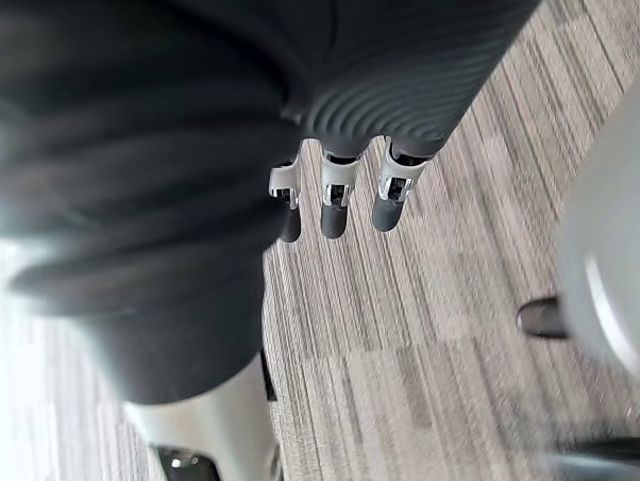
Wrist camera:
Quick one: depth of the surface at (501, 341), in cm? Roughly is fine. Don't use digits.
fifty-five centimetres
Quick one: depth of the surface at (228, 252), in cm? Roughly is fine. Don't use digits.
five centimetres
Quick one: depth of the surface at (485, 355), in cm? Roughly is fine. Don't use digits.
fifty-five centimetres
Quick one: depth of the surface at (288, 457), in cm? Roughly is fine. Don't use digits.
sixty-seven centimetres
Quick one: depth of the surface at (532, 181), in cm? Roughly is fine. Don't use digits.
fifty-six centimetres
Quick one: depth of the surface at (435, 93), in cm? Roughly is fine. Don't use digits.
eight centimetres
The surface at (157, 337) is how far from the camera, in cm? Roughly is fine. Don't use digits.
five centimetres
